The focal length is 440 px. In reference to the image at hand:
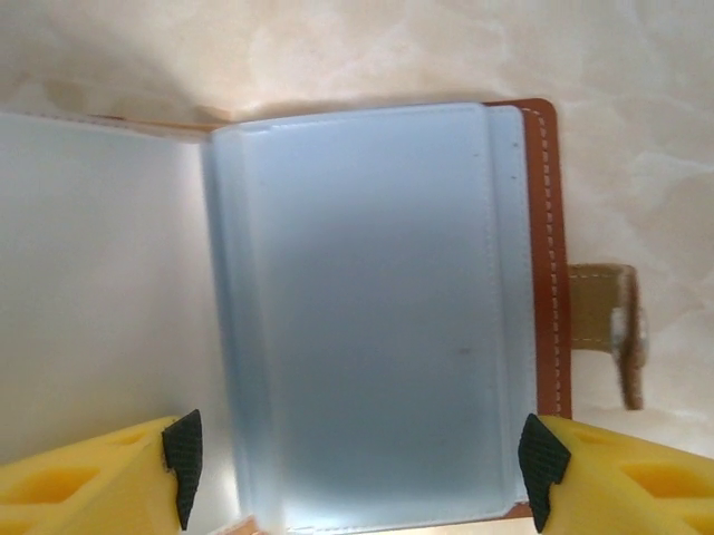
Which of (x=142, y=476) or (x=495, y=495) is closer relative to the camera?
(x=142, y=476)

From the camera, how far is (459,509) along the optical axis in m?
0.109

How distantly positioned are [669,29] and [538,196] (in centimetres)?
5.3

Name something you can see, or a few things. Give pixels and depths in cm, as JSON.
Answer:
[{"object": "card holder", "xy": [368, 290], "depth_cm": 10.4}]

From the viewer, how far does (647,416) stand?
0.114 m

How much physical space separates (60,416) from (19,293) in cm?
2.2

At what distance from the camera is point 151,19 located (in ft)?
0.346

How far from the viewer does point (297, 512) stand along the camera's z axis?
0.344 ft

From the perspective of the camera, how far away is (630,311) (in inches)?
4.37

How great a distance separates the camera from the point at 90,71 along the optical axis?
0.106m

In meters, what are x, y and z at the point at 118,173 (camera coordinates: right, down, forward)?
(-0.047, -0.019, 0.085)

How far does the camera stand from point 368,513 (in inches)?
4.18

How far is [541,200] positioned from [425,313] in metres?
0.040

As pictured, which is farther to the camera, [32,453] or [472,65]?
[472,65]

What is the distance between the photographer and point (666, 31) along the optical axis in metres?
0.107

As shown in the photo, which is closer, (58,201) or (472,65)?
(58,201)

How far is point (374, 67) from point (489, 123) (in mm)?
31

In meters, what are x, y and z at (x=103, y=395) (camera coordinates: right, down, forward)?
(-0.047, 0.023, 0.080)
